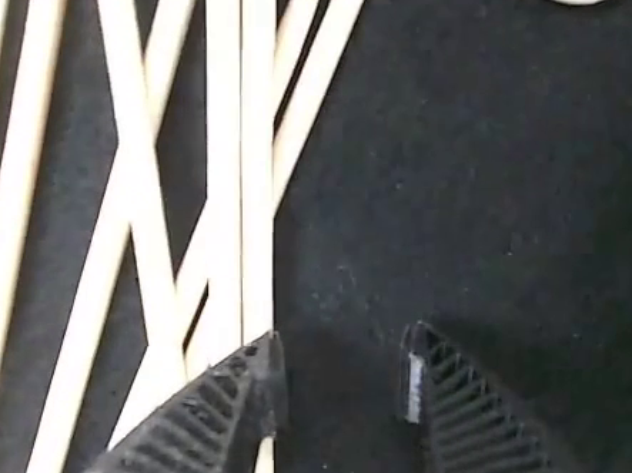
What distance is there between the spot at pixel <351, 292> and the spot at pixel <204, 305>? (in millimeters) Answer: ~30 millimeters
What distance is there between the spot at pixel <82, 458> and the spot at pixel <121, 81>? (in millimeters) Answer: ~75 millimeters
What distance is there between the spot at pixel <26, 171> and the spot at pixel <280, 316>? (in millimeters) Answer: ~55 millimeters
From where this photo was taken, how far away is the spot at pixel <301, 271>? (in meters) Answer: About 0.131 meters.
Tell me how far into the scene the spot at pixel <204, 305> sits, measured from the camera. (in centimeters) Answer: 13.1 centimeters, roughly.
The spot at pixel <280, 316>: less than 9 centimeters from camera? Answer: No.
